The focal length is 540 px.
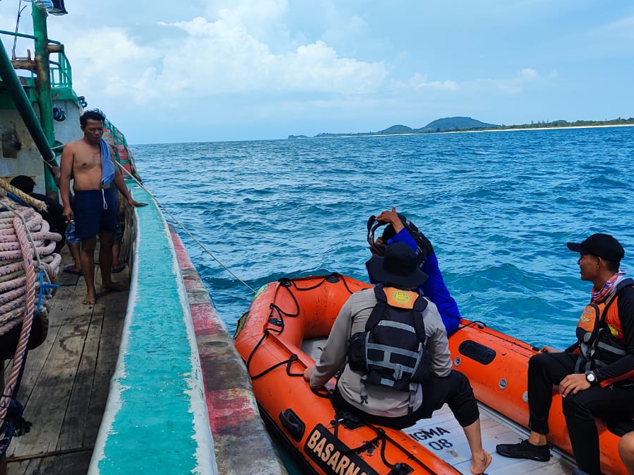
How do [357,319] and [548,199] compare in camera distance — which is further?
[548,199]

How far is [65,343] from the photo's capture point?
11.9 feet

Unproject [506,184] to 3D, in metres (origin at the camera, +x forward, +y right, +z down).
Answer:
(23.15, 8.38, -2.32)

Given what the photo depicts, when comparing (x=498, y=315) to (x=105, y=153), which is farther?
(x=498, y=315)

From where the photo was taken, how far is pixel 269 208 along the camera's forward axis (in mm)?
19345

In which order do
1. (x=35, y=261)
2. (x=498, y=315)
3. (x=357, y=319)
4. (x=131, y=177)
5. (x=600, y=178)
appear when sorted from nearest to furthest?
1. (x=35, y=261)
2. (x=357, y=319)
3. (x=498, y=315)
4. (x=131, y=177)
5. (x=600, y=178)

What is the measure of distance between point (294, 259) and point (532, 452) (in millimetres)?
8696

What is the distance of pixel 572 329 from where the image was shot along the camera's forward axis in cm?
794

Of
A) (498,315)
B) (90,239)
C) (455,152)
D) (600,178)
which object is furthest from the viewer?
(455,152)

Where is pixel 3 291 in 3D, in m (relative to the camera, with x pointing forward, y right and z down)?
(1.60, -0.87, 0.15)

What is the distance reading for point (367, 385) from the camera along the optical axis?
3.06 m

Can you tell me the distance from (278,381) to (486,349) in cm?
166

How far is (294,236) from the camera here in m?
14.5

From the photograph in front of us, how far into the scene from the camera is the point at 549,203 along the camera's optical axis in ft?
58.8

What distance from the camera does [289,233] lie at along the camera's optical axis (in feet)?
48.9

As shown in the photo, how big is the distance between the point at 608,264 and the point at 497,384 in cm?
138

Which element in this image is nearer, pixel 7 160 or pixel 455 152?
pixel 7 160

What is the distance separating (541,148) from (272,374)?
5858 cm

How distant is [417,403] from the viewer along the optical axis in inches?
120

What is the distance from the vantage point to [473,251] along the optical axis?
473 inches

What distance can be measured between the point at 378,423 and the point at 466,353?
1.51 m

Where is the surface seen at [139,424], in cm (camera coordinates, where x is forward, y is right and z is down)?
(164, -51, 53)

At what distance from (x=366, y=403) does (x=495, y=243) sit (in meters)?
10.4
